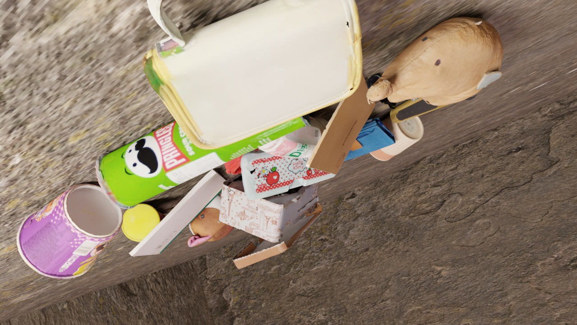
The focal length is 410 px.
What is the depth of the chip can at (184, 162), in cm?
46.4
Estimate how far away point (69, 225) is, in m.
0.515
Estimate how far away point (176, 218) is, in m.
0.804
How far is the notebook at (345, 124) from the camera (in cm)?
64.6
